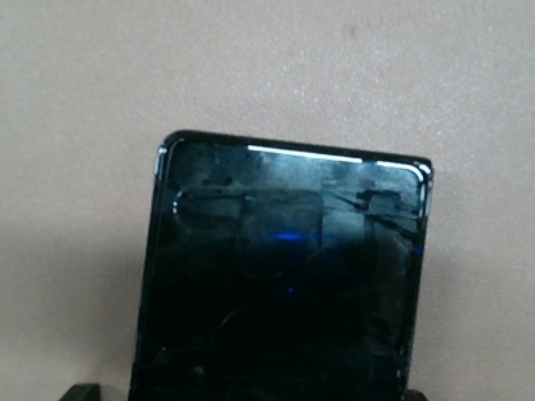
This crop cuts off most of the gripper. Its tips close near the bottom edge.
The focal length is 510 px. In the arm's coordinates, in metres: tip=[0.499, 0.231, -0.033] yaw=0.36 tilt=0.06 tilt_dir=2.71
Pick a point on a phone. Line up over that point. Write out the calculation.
Phone: at (282, 269)
Going straight down, the gripper lands at: (250, 396)
Gap right in the picture ~ 0.013 m
Gap up in the picture ~ 0.048 m
Picture right, in the arm's axes = (cos(yaw), sin(yaw)) = (cos(0.36), sin(0.36)) = (0.936, 0.352)
Picture up, in the arm's axes = (-sin(yaw), cos(yaw)) = (-0.352, 0.936)
Move = gap right * picture right + gap up * picture up = 0.013 * (0.936, 0.352) + 0.048 * (-0.352, 0.936) = (-0.005, 0.050) m
Goal = tip + move = (0.499, 0.231) + (-0.005, 0.050) = (0.494, 0.281) m
Distance to move = sqrt((-0.005)**2 + 0.050**2) = 0.050 m
Already lined up (within 0.02 m)? 0.050 >= 0.02, so no
